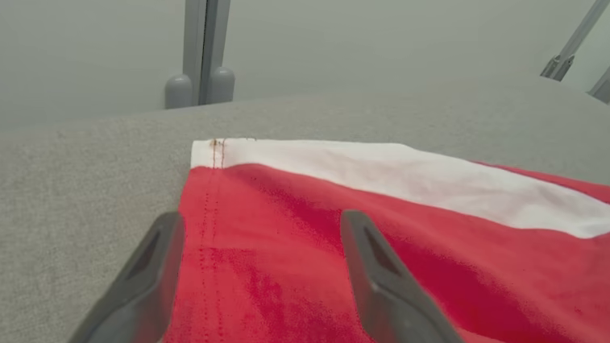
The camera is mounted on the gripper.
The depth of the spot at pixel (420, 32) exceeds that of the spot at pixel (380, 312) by 70.4 centimeters.
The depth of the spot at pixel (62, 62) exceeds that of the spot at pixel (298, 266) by 30.0 centimeters.
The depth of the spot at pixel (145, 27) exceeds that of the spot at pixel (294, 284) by 34.0 centimeters.
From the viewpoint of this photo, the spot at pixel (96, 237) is 17.2 centimeters away.
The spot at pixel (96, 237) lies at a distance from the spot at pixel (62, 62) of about 38.7 centimeters.
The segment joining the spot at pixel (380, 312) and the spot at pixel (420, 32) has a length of 78.8 centimeters.
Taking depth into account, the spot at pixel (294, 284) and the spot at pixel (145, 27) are 45.4 centimeters apart.
